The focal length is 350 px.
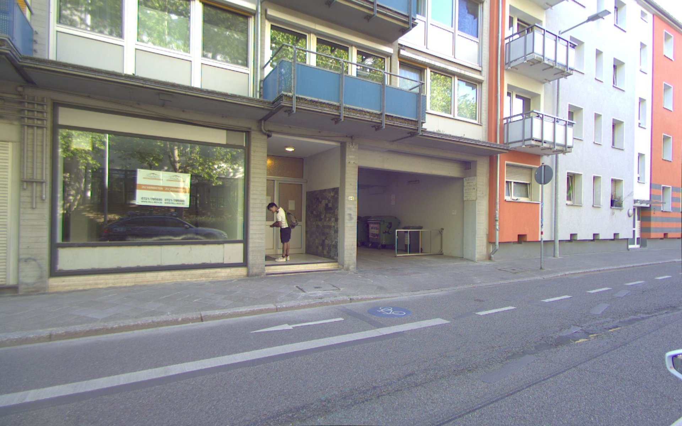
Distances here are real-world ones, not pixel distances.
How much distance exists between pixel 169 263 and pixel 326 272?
3.51m

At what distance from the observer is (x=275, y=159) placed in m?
11.1

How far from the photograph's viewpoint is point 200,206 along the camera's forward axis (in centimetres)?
1461

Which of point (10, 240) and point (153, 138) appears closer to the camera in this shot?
point (10, 240)

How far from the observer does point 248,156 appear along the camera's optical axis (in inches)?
321

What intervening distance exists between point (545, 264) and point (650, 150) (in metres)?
13.5

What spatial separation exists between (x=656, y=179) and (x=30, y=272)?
26.5 m

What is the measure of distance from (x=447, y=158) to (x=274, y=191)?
6064 millimetres

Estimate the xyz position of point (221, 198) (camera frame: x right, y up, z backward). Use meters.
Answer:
(-3.50, 0.47, -10.04)

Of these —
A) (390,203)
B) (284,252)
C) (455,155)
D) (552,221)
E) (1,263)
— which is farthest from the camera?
(390,203)

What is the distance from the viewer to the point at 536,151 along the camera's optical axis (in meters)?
13.4

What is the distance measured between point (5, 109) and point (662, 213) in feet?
90.9

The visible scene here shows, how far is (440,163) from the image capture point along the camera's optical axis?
12.0m

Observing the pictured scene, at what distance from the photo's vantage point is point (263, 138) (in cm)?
912

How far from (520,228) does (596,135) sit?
23.1 feet

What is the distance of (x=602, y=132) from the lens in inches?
640

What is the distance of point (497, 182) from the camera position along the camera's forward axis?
12444mm

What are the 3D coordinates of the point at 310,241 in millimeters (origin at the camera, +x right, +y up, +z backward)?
(-1059, -813, -11258)

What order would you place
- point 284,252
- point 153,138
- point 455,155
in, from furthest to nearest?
point 455,155, point 284,252, point 153,138

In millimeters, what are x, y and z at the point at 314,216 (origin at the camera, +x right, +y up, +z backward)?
(-927, -17, -10999)

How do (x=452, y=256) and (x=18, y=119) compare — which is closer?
(x=18, y=119)

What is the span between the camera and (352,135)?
9.57m

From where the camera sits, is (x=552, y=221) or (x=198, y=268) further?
(x=552, y=221)
